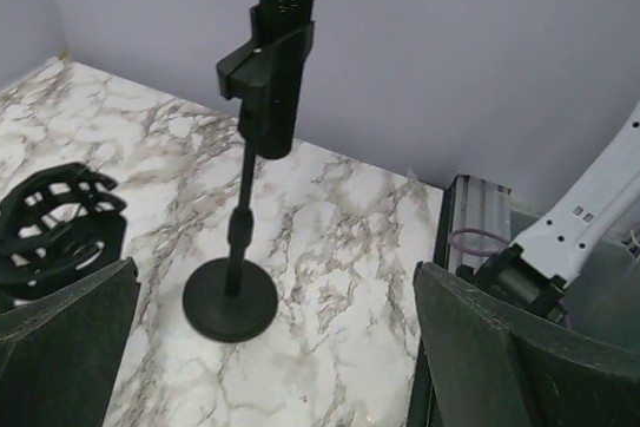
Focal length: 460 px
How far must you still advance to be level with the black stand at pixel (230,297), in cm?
18.5 centimeters
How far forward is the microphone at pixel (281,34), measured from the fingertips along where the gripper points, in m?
0.221 meters
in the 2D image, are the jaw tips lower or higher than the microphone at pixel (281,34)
Lower
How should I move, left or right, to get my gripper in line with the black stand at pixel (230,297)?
Left
